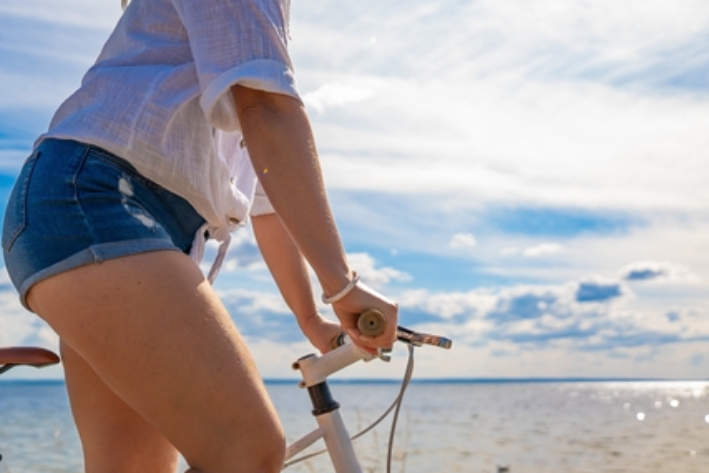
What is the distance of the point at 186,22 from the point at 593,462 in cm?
1679

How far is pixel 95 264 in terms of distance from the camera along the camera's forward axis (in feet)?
5.78

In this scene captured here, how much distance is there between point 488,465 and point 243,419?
13.3 metres

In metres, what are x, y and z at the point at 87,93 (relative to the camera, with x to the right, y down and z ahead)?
(-0.53, -0.28, 1.90)

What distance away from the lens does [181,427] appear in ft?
5.83

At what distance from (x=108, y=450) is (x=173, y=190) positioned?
1.98 feet

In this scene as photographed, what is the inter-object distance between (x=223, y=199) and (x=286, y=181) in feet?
0.90

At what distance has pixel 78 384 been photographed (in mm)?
2062

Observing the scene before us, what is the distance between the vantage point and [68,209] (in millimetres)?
1787

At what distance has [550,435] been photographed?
84.2 ft

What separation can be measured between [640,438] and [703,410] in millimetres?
36524

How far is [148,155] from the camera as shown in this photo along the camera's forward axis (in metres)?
1.87

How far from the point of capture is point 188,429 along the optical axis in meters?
1.77

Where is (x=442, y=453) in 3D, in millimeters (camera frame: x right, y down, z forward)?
(1428, 3688, 16968)

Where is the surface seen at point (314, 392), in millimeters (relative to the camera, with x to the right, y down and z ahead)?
(-86, 321, 2026)

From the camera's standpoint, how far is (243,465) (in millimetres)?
1809

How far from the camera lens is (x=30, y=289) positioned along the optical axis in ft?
5.95

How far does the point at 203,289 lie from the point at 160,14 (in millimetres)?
564
